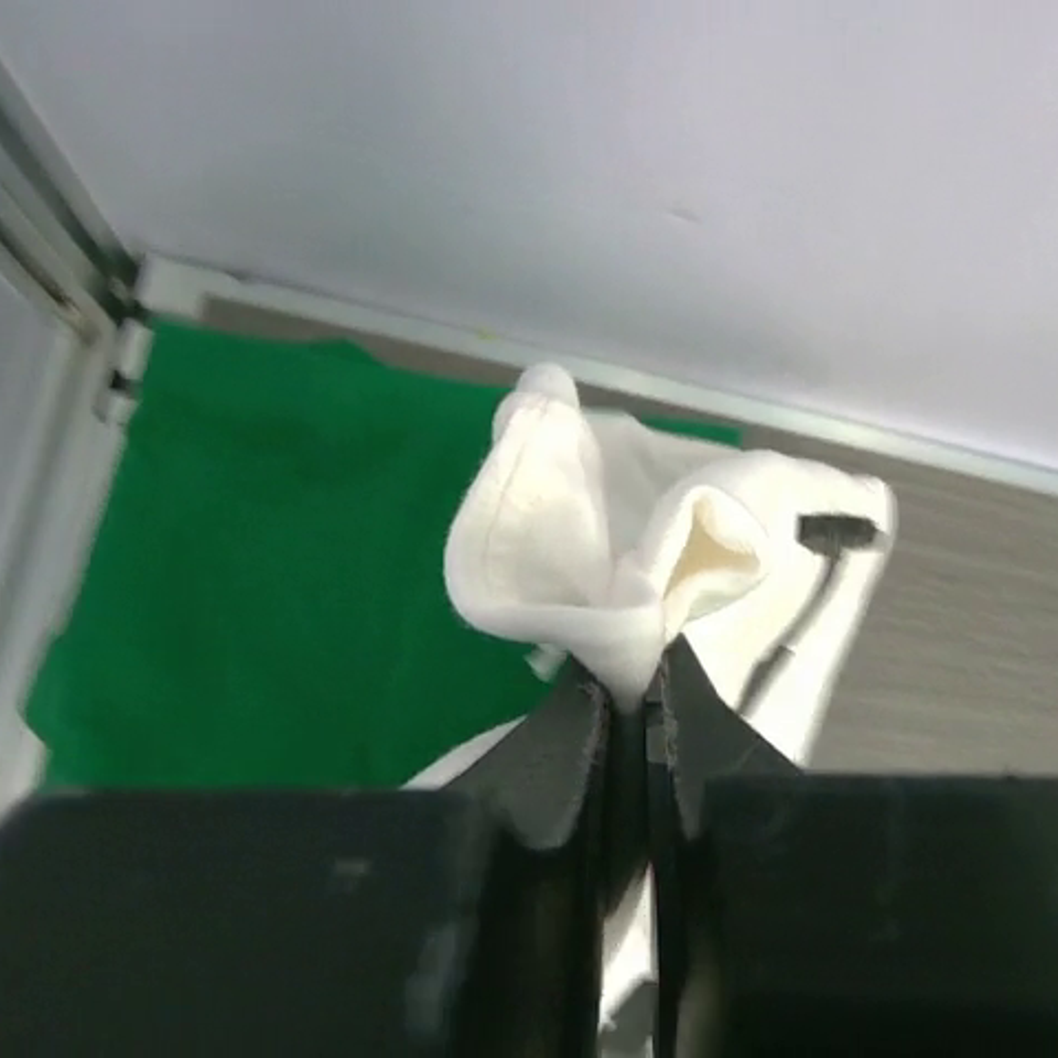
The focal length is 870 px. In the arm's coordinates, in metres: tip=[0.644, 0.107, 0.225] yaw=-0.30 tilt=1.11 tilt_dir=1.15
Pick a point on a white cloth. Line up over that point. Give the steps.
White cloth: pixel (607, 538)
Going straight down, the gripper lands at: (637, 639)
Error right in the picture ~ -0.005 m
Error up in the picture ~ 0.017 m
Picture right, in the arm's axes = (cos(yaw), sin(yaw)) = (cos(-0.30), sin(-0.30)) = (0.955, -0.296)
Picture up, in the arm's axes = (-sin(yaw), cos(yaw)) = (0.296, 0.955)
Move = error right * picture right + error up * picture up = -0.005 * (0.955, -0.296) + 0.017 * (0.296, 0.955) = (0.000, 0.018) m
New position = tip + move = (0.644, 0.107) + (0.000, 0.018) = (0.644, 0.125) m
Distance to move = sqrt(0.000**2 + 0.018**2) = 0.018 m
Lined up before the move (within 0.02 m)? 0.018 < 0.02, so yes
